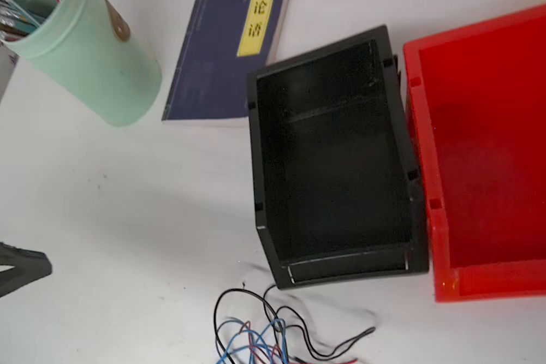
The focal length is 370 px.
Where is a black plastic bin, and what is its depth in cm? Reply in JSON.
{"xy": [339, 197], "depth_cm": 34.8}
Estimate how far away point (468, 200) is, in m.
0.305
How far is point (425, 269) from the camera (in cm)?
28.7
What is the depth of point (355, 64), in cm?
32.5
